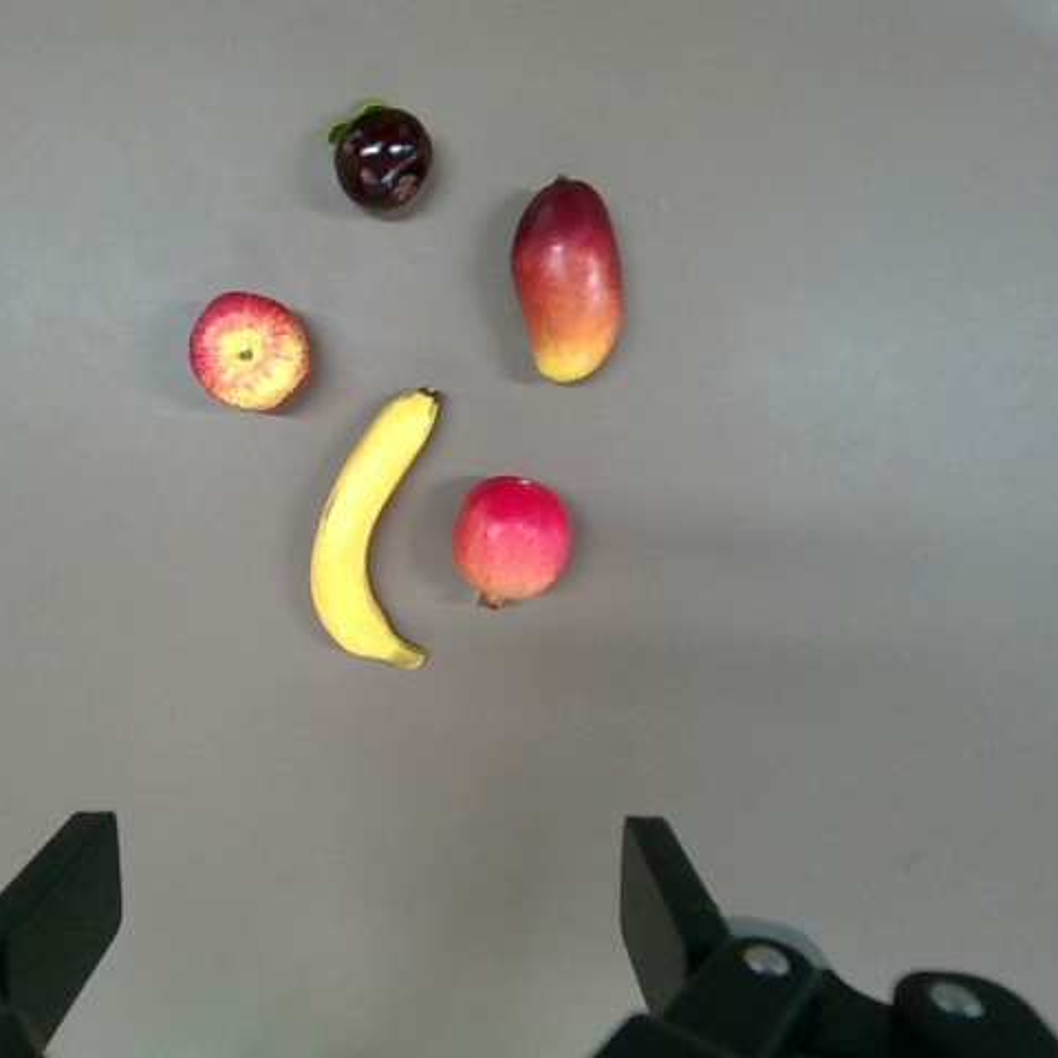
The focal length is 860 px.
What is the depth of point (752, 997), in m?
0.10
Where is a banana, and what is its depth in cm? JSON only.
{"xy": [375, 468], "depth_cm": 55.3}
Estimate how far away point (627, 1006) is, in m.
0.66
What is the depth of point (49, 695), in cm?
61.3
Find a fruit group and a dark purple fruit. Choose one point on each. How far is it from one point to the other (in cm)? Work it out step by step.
Fruit group: at (565, 263), depth ≈ 51.5 cm
Dark purple fruit: at (384, 144), depth ≈ 51.1 cm
Difference across the image ≈ 13.0 cm
Depth difference = 51.5 − 51.1 = 0.4 cm
Total distance = √(difference across the image² + depth difference²) = √(13.0² + 0.4²) = 13.0 cm
